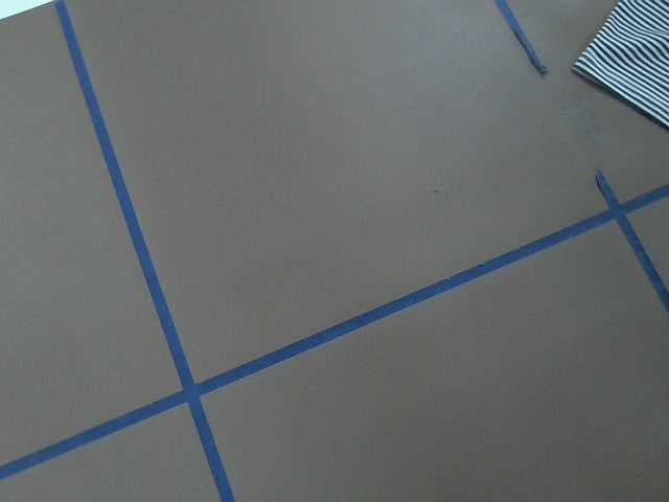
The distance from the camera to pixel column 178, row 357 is 40 centimeters.
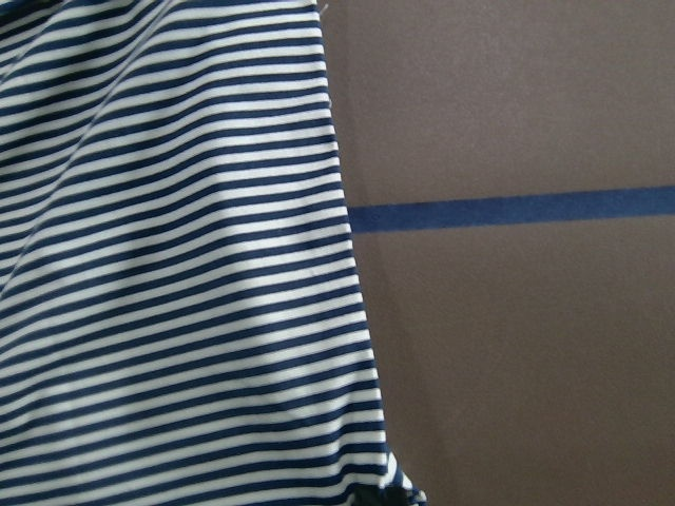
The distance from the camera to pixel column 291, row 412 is 15 centimeters.
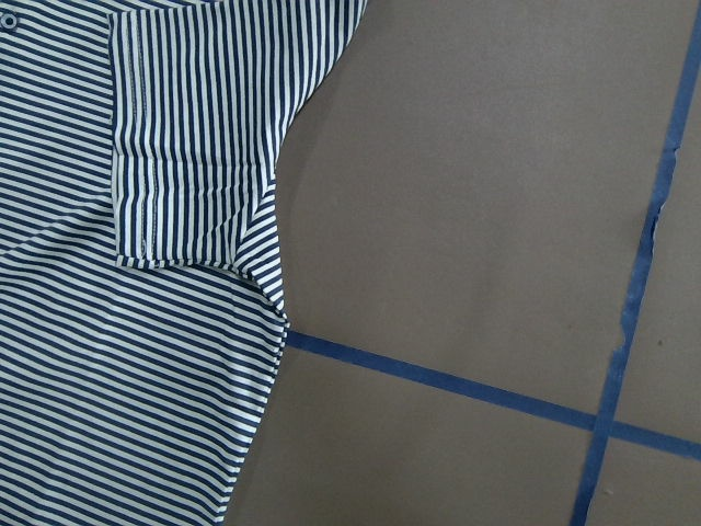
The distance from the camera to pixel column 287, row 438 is 31 centimeters.
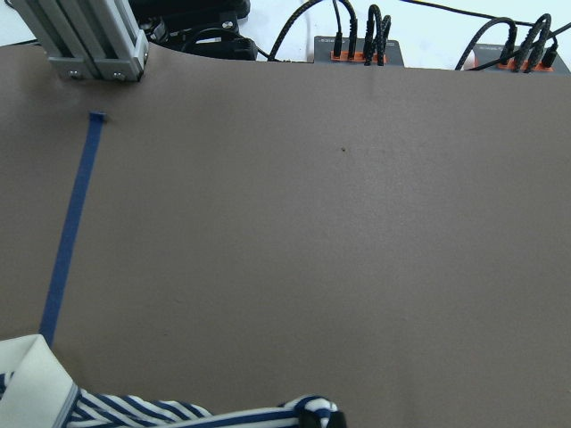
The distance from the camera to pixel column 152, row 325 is 26 centimeters.
